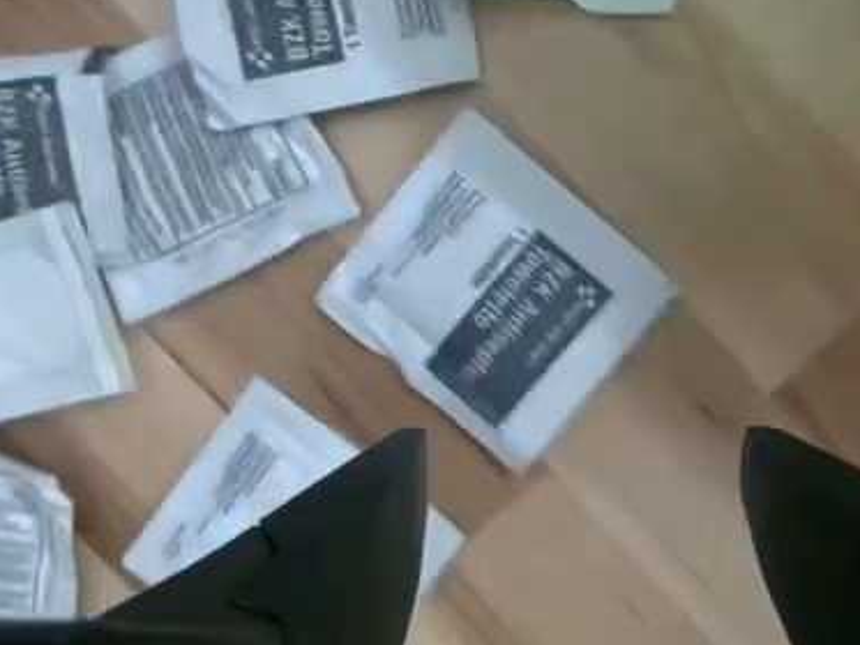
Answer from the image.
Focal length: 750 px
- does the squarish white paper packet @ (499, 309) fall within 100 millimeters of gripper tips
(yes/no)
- Yes
